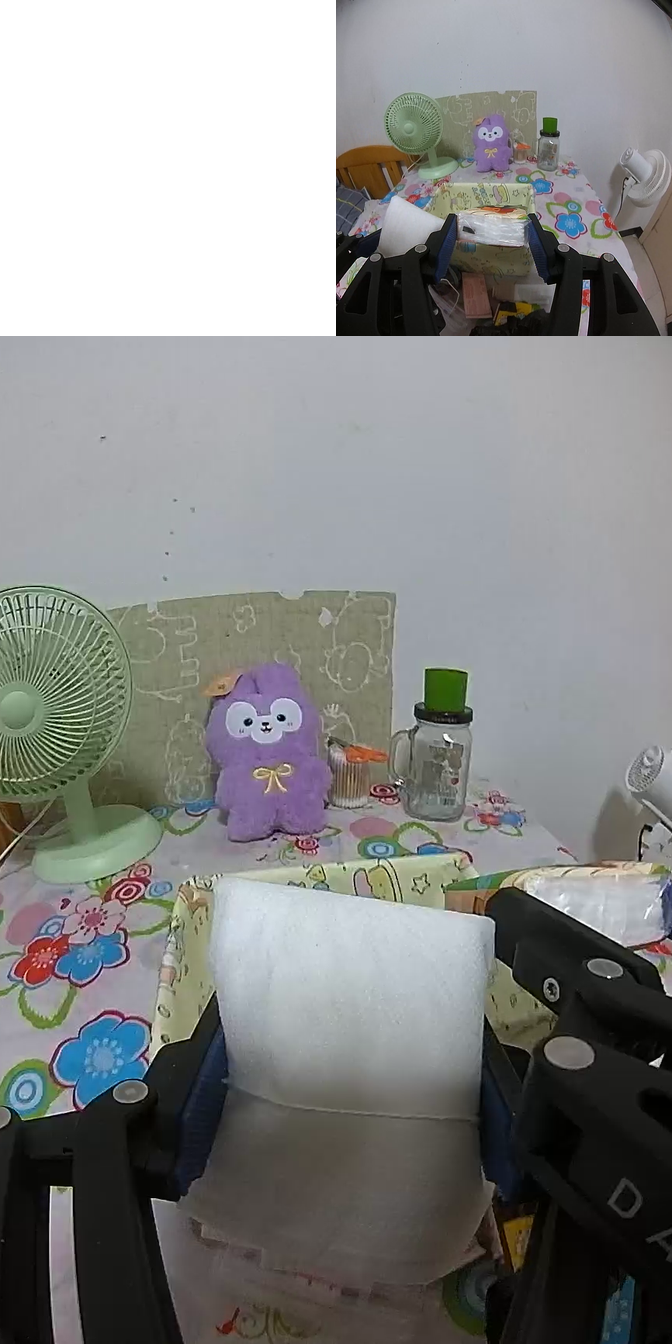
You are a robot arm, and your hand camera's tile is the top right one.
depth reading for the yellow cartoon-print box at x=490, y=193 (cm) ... 32.8
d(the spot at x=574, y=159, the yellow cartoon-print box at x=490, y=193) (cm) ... 52.4
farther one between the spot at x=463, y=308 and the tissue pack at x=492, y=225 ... spot at x=463, y=308
